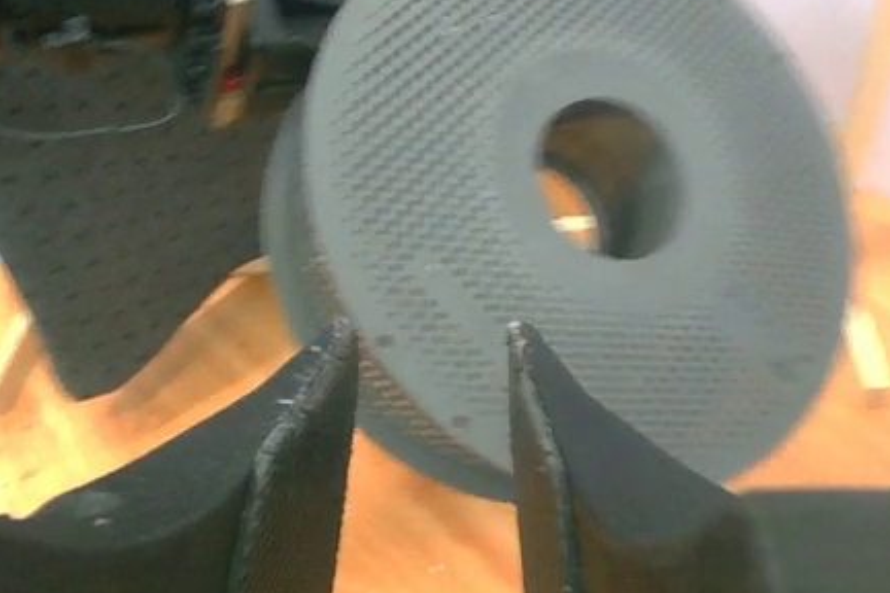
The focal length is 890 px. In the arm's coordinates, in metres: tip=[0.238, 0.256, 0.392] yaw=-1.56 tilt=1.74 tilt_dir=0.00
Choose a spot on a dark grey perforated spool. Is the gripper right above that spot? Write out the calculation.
Dark grey perforated spool: pixel (530, 19)
Where the gripper would land: below the picture
Error right in the picture ≈ 0.025 m
Error up in the picture ≈ 0.163 m
Picture right, in the arm's axes = (cos(yaw), sin(yaw)) = (cos(-1.56), sin(-1.56)) = (0.011, -1.000)
Picture up, in the arm's axes = (-sin(yaw), cos(yaw)) = (1.000, 0.011)
Move = error right * picture right + error up * picture up = 0.025 * (0.011, -1.000) + 0.163 * (1.000, 0.011) = (0.163, -0.023) m
New position = tip + move = (0.238, 0.256) + (0.163, -0.023) = (0.401, 0.233) m
Length of the move = sqrt(0.163^2 + (-0.023)^2) = 0.165 m
Lined up (within 0.02 m)? 0.165 >= 0.02, so no
